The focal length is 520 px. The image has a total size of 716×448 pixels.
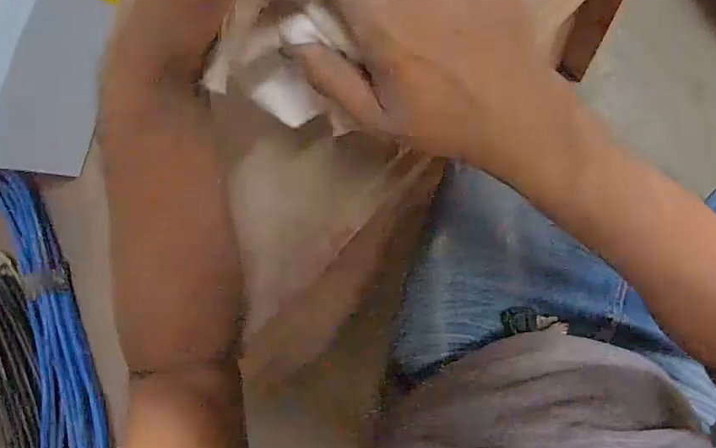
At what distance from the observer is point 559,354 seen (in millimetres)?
386

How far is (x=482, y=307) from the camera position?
1.602 ft

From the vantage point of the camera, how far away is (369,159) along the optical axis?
1.276ft

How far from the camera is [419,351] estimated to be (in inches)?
19.58

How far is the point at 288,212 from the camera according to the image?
39.8 centimetres

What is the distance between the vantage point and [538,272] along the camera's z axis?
0.484m

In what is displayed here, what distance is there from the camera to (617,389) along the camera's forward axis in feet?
1.088

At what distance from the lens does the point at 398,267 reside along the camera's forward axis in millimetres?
520
